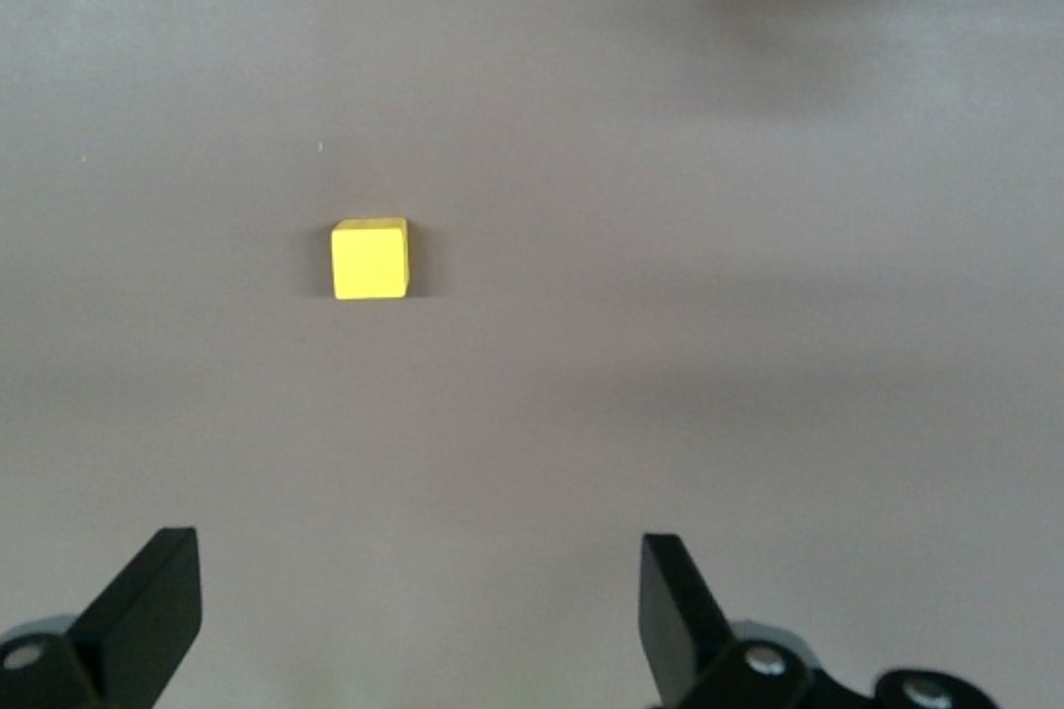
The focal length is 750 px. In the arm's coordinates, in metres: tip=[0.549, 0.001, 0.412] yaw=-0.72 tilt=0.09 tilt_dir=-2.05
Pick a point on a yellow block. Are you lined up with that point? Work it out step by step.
Yellow block: pixel (365, 245)
Spot straight below the gripper: (445, 249)
Gap right in the image ≈ -0.053 m
Gap up in the image ≈ 0.012 m
Image right, in the arm's axes = (cos(yaw), sin(yaw)) = (cos(-0.72), sin(-0.72)) = (0.752, -0.659)
Image up, in the arm's axes = (-sin(yaw), cos(yaw)) = (0.659, 0.752)
Move = gap right · image right + gap up · image up = -0.053 · (0.752, -0.659) + 0.012 · (0.659, 0.752) = (-0.032, 0.044) m
New position = tip + move = (0.549, 0.001) + (-0.032, 0.044) = (0.517, 0.045) m
Length of the move = √((-0.032)² + 0.044²) = 0.054 m
Lined up (within 0.02 m)? 0.054 ≥ 0.02, so no
